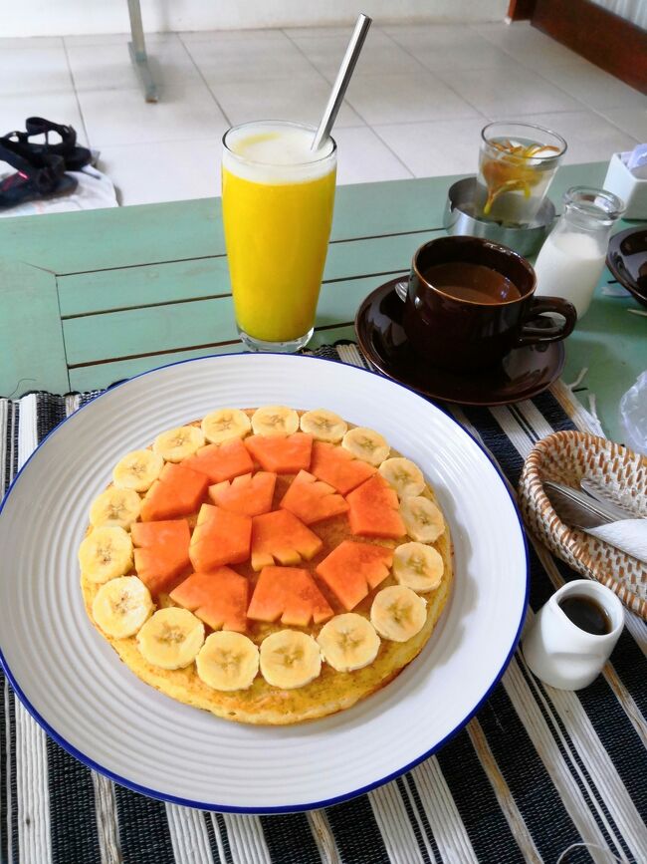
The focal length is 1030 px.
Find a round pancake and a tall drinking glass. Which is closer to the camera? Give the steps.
Round pancake: at (328, 679), depth ≈ 52.9 cm
Tall drinking glass: at (276, 228), depth ≈ 67.7 cm
Compare the depths: 52.9 < 67.7
Closer: round pancake
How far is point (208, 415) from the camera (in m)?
0.640
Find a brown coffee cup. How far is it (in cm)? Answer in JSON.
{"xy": [474, 320], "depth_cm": 65.8}
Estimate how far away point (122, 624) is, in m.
0.536
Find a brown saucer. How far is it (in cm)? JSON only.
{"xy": [443, 382], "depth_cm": 69.7}
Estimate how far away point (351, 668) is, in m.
0.529
